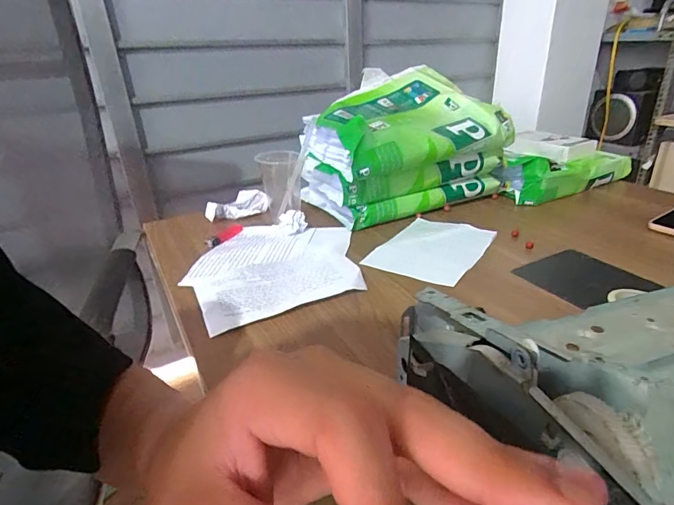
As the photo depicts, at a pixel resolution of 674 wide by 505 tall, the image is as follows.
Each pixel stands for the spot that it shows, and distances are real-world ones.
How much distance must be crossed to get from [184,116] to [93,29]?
0.311m

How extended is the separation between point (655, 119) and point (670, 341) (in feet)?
5.580

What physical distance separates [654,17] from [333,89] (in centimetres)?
144.6

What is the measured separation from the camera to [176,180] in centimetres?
126.9

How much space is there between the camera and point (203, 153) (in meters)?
1.304

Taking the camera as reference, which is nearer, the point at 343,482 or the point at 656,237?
the point at 343,482

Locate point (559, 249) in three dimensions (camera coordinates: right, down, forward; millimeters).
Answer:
(346, -5, 631)

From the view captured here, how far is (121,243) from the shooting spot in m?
0.802

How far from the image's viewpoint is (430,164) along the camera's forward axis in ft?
2.356

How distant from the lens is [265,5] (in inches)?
49.69

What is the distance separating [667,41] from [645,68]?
0.118 metres

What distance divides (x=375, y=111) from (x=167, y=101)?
786 millimetres

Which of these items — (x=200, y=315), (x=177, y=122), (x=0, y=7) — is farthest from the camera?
(x=177, y=122)

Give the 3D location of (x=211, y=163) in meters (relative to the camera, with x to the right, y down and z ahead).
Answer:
(-0.373, -0.269, 1.314)

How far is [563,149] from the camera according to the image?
88.6cm

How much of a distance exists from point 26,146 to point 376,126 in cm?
60.5

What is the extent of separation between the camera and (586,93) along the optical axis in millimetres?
2015

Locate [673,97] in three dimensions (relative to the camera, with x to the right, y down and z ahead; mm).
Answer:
(1690, -780, 2005)

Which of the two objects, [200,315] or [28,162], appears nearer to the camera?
[200,315]

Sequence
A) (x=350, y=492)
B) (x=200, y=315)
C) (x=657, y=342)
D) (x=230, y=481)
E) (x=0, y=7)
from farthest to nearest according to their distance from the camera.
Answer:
1. (x=0, y=7)
2. (x=200, y=315)
3. (x=657, y=342)
4. (x=230, y=481)
5. (x=350, y=492)

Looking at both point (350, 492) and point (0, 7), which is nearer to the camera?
point (350, 492)

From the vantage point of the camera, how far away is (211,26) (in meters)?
1.240

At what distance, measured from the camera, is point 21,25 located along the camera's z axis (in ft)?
2.405
